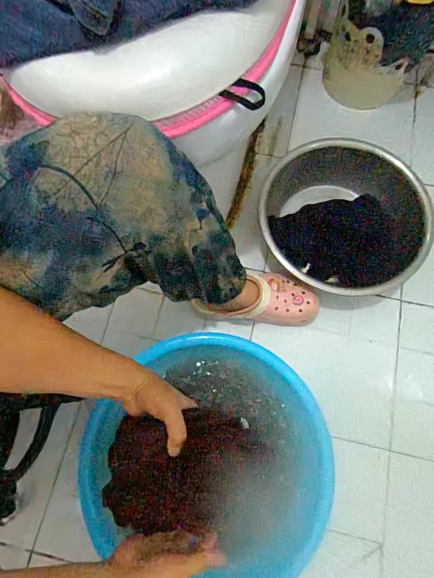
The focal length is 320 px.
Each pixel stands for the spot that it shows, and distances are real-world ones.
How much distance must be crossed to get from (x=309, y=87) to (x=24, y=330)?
2.940ft

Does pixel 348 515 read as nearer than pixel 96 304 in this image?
No

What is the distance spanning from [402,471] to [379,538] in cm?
11.9

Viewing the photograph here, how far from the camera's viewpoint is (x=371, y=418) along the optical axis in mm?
624

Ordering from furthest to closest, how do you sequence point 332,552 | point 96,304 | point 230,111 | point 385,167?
point 385,167, point 332,552, point 96,304, point 230,111

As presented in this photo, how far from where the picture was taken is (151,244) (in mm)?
310

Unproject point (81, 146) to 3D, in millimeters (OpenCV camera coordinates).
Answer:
(-99, -105, 232)

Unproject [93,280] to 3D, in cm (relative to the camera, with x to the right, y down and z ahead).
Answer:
(-12.9, -1.0, 33.2)

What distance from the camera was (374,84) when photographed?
0.761m

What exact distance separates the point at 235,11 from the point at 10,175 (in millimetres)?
250

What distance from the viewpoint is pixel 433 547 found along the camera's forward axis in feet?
1.861

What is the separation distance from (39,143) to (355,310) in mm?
627

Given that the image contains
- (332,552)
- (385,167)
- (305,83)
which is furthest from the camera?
(305,83)

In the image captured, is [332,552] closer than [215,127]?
No

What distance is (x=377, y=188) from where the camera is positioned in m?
0.706

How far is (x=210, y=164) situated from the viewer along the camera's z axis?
1.400 ft

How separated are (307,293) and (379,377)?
0.749 ft

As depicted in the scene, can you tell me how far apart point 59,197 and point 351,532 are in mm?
701

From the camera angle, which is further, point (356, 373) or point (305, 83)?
point (305, 83)

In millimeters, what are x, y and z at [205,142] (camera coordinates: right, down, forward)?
(-13, -165, 356)

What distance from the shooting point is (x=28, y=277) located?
11.44 inches

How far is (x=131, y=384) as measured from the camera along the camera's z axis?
374mm

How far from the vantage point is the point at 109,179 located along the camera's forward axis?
0.238 meters
